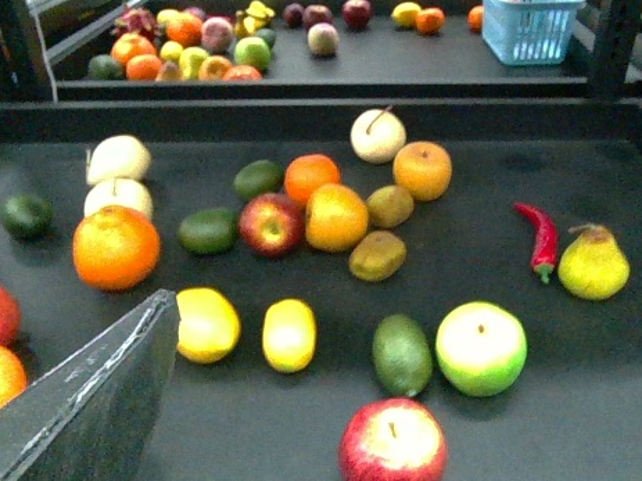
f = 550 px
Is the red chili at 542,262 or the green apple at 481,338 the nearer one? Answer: The green apple
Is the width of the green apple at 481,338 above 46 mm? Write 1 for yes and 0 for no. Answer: 1
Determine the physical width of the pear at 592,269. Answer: 74 mm
